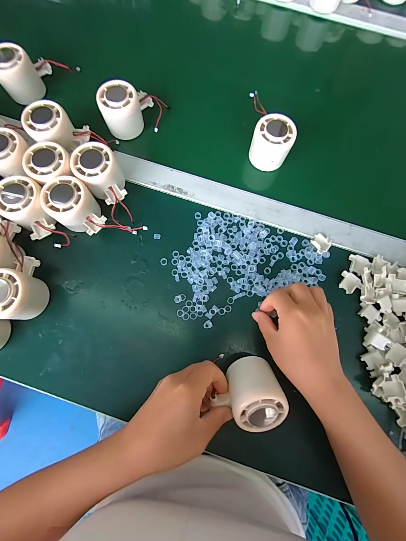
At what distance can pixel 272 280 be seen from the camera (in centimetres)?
33.8

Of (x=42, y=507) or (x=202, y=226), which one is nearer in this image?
(x=42, y=507)

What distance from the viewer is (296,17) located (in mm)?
515

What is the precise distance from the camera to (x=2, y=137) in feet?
1.030

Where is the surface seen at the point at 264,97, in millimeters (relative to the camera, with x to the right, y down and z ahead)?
(163, -455, 659)

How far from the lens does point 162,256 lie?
0.342 meters

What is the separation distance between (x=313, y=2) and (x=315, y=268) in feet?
1.665

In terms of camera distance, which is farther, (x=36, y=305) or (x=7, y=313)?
(x=36, y=305)

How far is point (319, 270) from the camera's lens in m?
0.343

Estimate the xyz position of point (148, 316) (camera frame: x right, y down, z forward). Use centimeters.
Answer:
(-7.1, 6.0, 32.5)

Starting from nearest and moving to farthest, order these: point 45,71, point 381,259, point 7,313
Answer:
point 7,313 → point 381,259 → point 45,71

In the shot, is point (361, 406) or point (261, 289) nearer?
point (361, 406)

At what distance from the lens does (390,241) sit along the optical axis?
1.173ft

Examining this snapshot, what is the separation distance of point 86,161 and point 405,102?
946 mm

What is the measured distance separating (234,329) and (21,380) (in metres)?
0.265

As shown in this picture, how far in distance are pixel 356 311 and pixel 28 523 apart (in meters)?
0.409

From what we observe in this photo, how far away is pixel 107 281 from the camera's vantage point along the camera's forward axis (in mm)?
335

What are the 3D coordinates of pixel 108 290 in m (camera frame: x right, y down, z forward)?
(-0.126, 0.026, 0.332)

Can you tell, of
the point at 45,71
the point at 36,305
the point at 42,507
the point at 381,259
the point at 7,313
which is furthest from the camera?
the point at 45,71

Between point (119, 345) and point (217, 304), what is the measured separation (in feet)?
0.442

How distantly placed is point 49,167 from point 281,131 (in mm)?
303

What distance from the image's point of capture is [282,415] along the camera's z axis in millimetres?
255

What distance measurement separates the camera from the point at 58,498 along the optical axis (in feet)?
0.733
